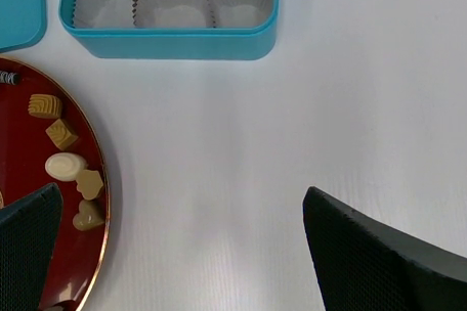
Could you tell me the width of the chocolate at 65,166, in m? 0.026 m
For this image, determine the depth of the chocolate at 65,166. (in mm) 362 mm
